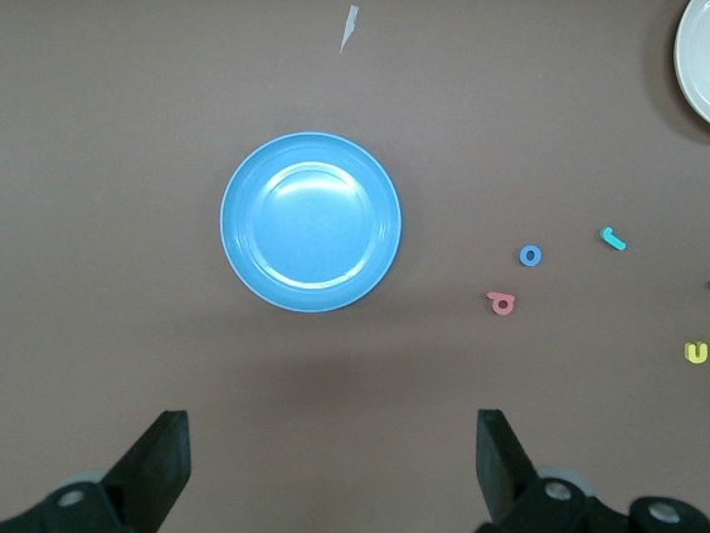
Tool frame: the blue plate at pixel <309, 206>'s up/down offset from the tool axis, in inches?
Answer: Up by 2.4 inches
Is the gripper going to be short of the blue plate at pixel <309, 206> even after moving 9 inches in the direction it points? Reply YES or NO.
Answer: YES
how much to nudge the hand left or right for the blue plate at pixel <309, 206>
Use inches.
Answer: Left by 2.1 inches
